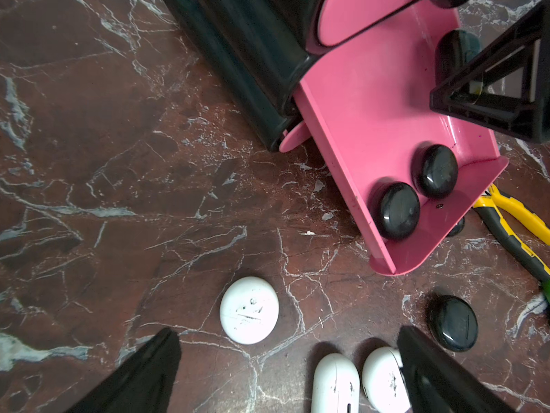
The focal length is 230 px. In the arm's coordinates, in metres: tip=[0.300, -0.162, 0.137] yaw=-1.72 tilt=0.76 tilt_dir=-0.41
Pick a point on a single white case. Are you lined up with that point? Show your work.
Single white case: at (248, 310)
Going straight down, the gripper lands at: (258, 303)
Error right in the picture ~ -0.007 m
Error up in the picture ~ -0.004 m
Picture right, in the arm's axes = (cos(yaw), sin(yaw)) = (cos(-1.72), sin(-1.72)) = (-0.149, -0.989)
Picture up, in the arm's axes = (-sin(yaw), cos(yaw)) = (0.989, -0.149)
Move = error right * picture right + error up * picture up = -0.007 * (-0.149, -0.989) + (-0.004) * (0.989, -0.149) = (-0.003, 0.008) m
New position = tip + move = (0.300, -0.162) + (-0.003, 0.008) = (0.297, -0.154) m
Length of the move = sqrt((-0.003)**2 + 0.008**2) = 0.009 m
Lined up (within 0.02 m)? 0.009 < 0.02, so yes
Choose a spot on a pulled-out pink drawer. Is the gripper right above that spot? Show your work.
Pulled-out pink drawer: at (370, 107)
Going straight down, the gripper lands at: (258, 303)
Error right in the picture ~ 0.090 m
Error up in the picture ~ 0.157 m
Picture right, in the arm's axes = (cos(yaw), sin(yaw)) = (cos(-1.72), sin(-1.72)) = (-0.149, -0.989)
Picture up, in the arm's axes = (-sin(yaw), cos(yaw)) = (0.989, -0.149)
Move = error right * picture right + error up * picture up = 0.090 * (-0.149, -0.989) + 0.157 * (0.989, -0.149) = (0.142, -0.112) m
New position = tip + move = (0.300, -0.162) + (0.142, -0.112) = (0.442, -0.274) m
Length of the move = sqrt(0.142**2 + (-0.112)**2) = 0.181 m
Lined up (within 0.02 m)? 0.181 >= 0.02, so no
